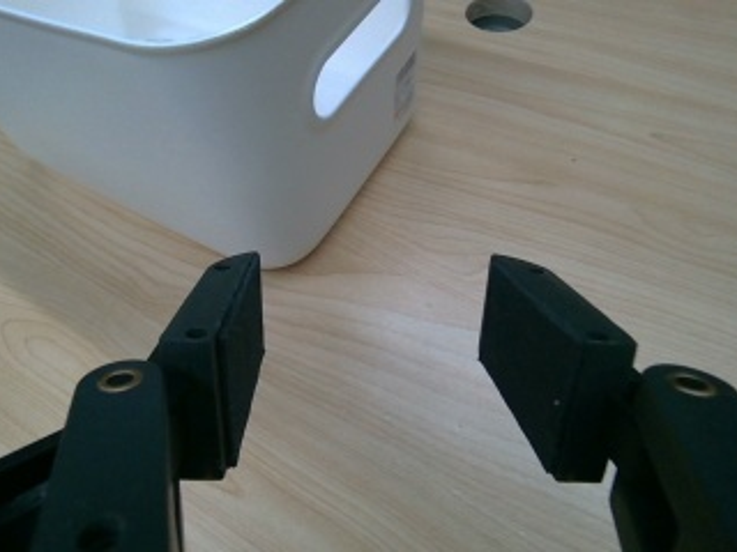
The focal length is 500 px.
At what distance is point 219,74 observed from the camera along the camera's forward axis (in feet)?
0.519

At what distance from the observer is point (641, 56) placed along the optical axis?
362 mm

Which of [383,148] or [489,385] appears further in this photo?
[383,148]

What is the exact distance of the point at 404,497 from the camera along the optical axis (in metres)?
0.222

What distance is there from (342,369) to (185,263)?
0.116 meters

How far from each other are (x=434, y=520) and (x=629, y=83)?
0.307 metres

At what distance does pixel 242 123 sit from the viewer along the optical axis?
0.180m

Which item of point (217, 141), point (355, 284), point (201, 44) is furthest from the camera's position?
point (355, 284)

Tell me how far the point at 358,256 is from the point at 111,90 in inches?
5.92

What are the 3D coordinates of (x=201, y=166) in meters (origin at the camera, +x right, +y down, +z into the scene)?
(-0.070, -0.046, 0.204)

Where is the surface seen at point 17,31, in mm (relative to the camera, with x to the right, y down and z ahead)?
(-129, -90, 174)

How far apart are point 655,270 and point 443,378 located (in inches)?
5.04

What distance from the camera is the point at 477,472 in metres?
0.226

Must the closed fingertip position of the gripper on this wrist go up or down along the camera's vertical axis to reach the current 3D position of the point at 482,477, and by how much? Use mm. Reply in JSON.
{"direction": "down", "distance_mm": 83}

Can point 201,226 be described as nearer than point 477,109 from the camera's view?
Yes

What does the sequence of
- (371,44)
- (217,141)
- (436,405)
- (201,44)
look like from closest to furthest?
(201,44)
(217,141)
(436,405)
(371,44)

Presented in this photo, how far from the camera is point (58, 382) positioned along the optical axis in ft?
0.842

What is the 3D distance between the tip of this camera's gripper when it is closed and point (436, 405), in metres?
0.143

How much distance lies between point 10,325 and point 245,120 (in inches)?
8.21

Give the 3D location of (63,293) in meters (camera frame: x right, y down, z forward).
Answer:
(-0.182, 0.010, 0.285)

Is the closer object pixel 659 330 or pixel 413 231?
pixel 659 330

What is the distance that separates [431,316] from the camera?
26.4 cm

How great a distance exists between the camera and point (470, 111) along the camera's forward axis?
1.123ft

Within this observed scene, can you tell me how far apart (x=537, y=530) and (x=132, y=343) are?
0.714 ft

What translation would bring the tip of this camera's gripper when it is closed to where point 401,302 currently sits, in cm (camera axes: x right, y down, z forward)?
(1.7, 0.8, 15.7)

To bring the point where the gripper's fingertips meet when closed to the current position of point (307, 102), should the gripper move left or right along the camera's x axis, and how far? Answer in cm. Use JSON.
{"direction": "left", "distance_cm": 2.5}

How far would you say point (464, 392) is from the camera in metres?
0.244
